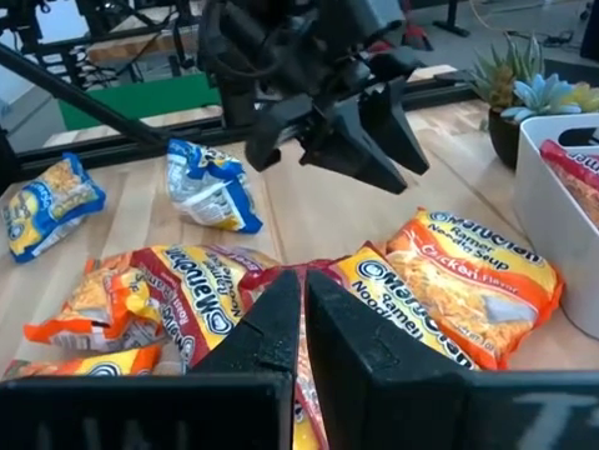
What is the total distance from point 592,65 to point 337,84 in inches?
132.10

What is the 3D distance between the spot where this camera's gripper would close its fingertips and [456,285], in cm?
21.1

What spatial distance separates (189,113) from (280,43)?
0.46 meters

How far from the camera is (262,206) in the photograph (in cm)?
45.5

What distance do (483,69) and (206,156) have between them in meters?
0.31

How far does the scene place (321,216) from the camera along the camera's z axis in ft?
1.40

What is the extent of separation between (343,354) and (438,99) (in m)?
0.63

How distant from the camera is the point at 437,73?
71.2 cm

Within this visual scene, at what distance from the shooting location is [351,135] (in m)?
0.28

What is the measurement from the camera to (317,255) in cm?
37.6

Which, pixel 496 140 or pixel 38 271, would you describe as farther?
pixel 496 140

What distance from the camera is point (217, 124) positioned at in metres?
0.63

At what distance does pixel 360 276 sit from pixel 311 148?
3.85 inches

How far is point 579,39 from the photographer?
124.47 inches

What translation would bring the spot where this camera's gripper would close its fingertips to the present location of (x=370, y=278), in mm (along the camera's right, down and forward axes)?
(45, 18, 172)

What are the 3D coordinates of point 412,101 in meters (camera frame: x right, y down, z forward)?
(0.167, -0.184, 0.622)

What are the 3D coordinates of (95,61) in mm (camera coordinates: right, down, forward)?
(-733, -585, 1408)

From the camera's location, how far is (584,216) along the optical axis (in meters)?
0.26

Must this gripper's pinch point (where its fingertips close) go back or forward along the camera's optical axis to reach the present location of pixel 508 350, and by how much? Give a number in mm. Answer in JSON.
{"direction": "forward", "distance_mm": 153}

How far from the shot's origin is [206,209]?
1.321 ft

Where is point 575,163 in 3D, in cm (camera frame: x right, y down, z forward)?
(18.8, -4.2, 29.1)

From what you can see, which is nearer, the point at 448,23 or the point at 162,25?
the point at 162,25

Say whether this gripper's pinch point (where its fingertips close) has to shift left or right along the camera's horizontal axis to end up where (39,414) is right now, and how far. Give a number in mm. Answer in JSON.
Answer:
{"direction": "left", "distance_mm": 25}

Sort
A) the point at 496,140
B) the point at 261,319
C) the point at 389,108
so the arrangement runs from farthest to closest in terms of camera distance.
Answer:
the point at 496,140, the point at 389,108, the point at 261,319

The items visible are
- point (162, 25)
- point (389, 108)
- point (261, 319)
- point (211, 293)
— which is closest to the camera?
point (261, 319)

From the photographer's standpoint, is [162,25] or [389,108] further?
[162,25]

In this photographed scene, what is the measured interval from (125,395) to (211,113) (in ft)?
2.37
